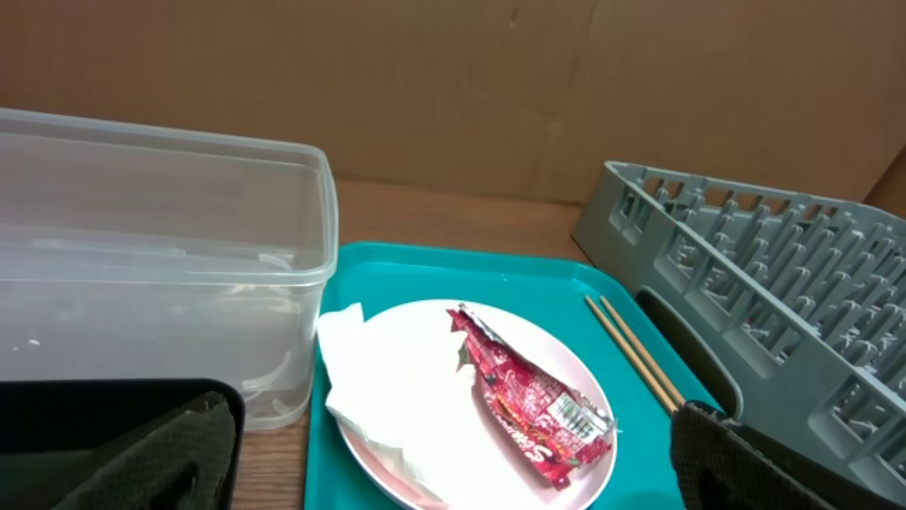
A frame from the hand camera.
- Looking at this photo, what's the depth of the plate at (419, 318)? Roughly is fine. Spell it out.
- fourteen inches
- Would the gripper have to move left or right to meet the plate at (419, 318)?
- left
